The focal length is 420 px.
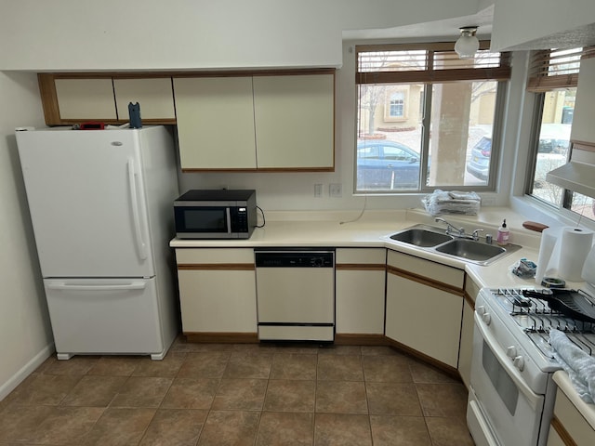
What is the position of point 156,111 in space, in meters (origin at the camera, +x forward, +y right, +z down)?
(2.96, -0.99, -0.78)

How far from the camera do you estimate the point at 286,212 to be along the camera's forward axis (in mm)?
3434

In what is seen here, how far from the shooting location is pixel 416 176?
136 inches

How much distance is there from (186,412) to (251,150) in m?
1.75

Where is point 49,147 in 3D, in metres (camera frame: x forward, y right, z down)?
(2.62, -1.54, -0.47)

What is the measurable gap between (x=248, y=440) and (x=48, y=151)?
2.10m

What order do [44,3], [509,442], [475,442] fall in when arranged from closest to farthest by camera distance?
[509,442]
[475,442]
[44,3]

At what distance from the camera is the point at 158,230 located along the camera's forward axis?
2.95 metres

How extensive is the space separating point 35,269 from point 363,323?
92.8 inches

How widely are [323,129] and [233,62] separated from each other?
2.45 feet

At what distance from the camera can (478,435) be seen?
6.88 ft

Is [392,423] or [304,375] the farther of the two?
[304,375]

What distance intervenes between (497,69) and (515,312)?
2.03m

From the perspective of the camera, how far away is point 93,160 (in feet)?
8.67

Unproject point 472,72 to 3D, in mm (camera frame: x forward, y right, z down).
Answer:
(3082, 1280, -1097)

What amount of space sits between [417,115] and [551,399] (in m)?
2.32

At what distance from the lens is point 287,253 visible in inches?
115

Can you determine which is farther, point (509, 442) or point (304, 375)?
point (304, 375)

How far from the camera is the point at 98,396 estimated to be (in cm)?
266

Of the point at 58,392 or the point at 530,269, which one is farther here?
the point at 58,392

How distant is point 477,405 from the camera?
6.98ft

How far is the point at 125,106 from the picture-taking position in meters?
2.94

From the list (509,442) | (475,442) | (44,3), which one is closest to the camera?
(509,442)
